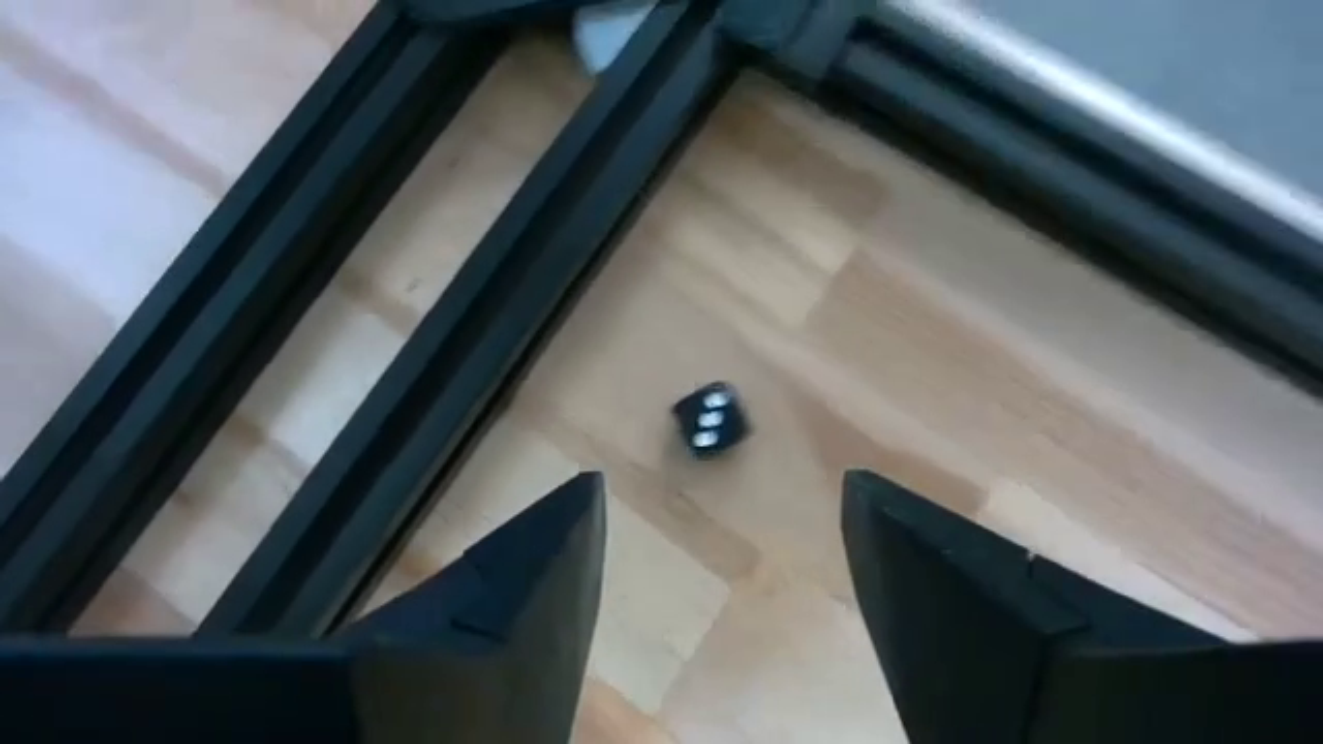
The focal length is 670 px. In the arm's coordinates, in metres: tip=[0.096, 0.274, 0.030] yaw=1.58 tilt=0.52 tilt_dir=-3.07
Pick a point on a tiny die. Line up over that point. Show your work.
Tiny die: pixel (712, 420)
Spot straight below the gripper: (719, 494)
Offset right in the image: about -0.002 m
Offset up in the image: about 0.015 m
Image right, in the arm's axes = (cos(yaw), sin(yaw)) = (cos(1.58), sin(1.58)) = (-0.009, 1.000)
Image up, in the arm's axes = (-sin(yaw), cos(yaw)) = (-1.000, -0.009)
Move = offset right * image right + offset up * image up = -0.002 * (-0.009, 1.000) + 0.015 * (-1.000, -0.009) = (-0.015, -0.002) m
New position = tip + move = (0.096, 0.274) + (-0.015, -0.002) = (0.081, 0.272) m
Distance to move = sqrt((-0.015)^2 + (-0.002)^2) = 0.015 m
Lined up to begin with (within 0.02 m)? 0.015 < 0.02, so yes
